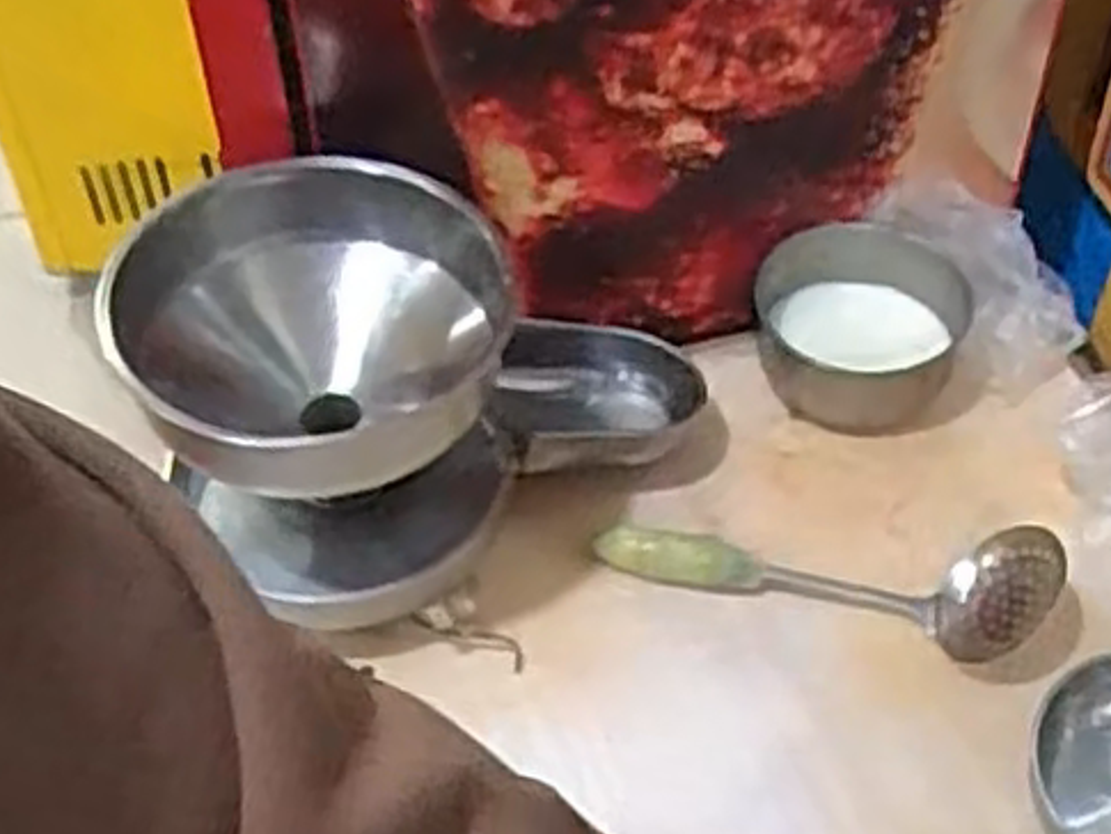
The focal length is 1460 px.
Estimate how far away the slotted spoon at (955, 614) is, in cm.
104.5
